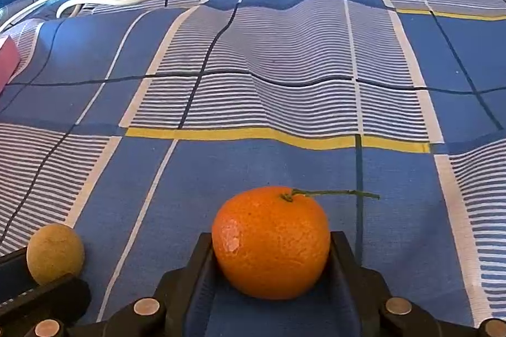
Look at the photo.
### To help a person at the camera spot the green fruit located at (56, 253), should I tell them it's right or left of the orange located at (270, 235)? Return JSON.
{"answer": "left"}

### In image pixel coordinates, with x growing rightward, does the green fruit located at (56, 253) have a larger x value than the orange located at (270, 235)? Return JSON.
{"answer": "no"}

